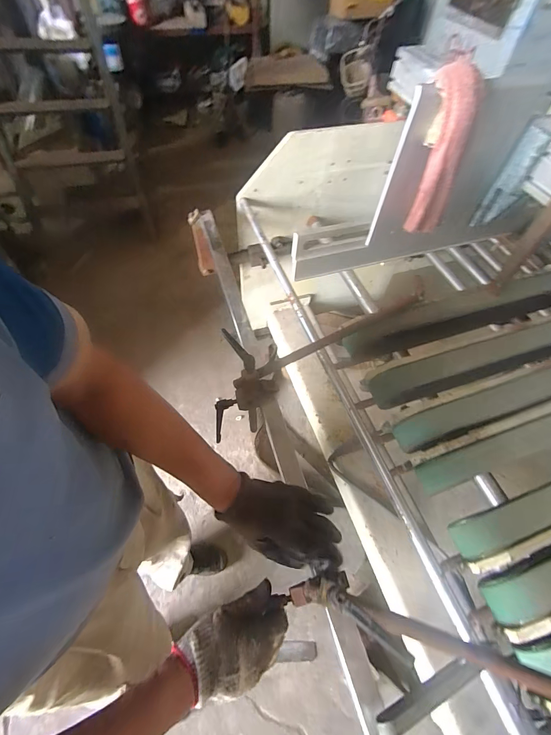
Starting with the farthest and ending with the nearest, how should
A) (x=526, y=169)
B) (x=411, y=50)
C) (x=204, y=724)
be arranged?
(x=204, y=724)
(x=411, y=50)
(x=526, y=169)

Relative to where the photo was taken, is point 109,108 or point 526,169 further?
point 109,108

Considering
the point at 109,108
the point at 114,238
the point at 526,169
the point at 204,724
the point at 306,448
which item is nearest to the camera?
the point at 526,169

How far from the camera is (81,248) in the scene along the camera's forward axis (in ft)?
7.129

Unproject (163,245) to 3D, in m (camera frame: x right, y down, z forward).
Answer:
(-0.771, -0.843, 2.236)

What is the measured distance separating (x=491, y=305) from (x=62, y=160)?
2.618 m

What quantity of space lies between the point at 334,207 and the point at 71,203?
1969 mm

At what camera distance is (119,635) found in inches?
20.19

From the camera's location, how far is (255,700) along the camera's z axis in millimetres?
968

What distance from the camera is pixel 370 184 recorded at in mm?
963

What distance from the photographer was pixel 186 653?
35.8 centimetres

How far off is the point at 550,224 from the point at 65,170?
258.0cm

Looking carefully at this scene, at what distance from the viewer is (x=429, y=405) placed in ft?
1.722

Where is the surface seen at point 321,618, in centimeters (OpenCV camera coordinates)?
(15.6, 84.4, 109.2)

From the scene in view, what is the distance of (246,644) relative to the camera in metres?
0.371

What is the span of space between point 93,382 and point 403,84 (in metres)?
0.976

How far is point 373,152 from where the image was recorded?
2.897 feet

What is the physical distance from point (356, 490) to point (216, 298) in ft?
4.577

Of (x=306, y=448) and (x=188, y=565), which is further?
(x=306, y=448)

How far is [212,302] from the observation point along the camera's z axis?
1.949 meters

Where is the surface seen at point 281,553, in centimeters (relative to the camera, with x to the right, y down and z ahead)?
(0.7, 23.6, 41.1)

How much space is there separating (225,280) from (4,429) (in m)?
0.541

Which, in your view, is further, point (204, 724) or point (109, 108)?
point (109, 108)
